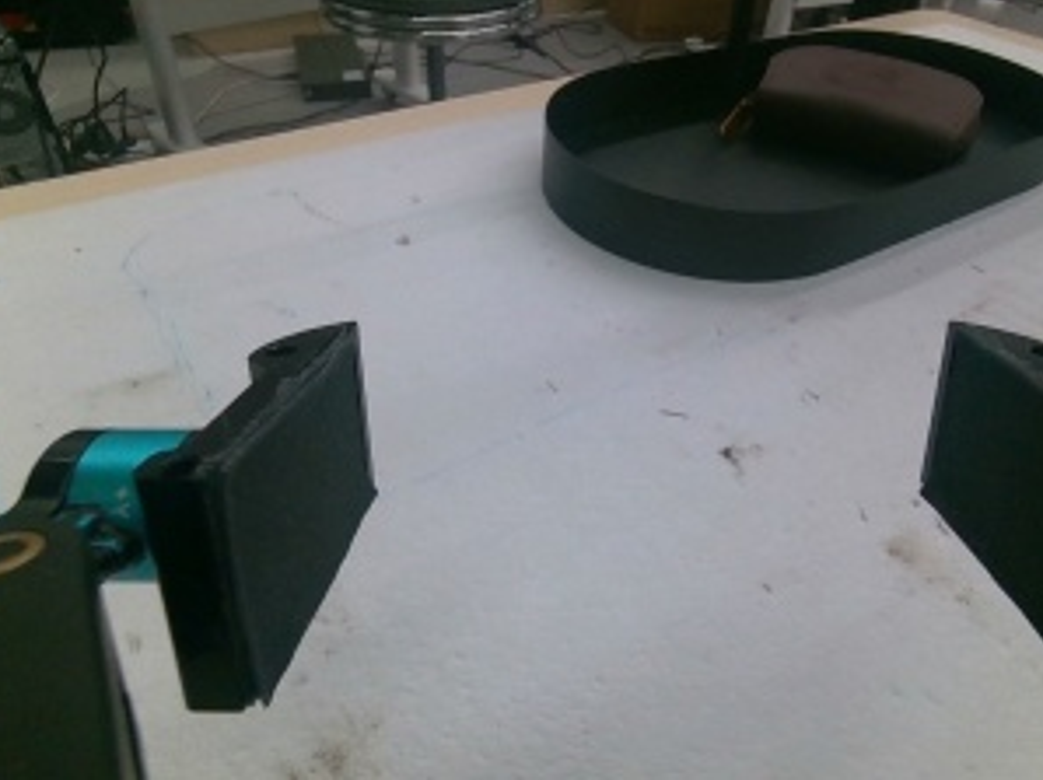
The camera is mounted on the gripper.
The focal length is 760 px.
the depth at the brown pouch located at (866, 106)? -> around 36.9 cm
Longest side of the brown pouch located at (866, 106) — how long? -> around 10.7 cm
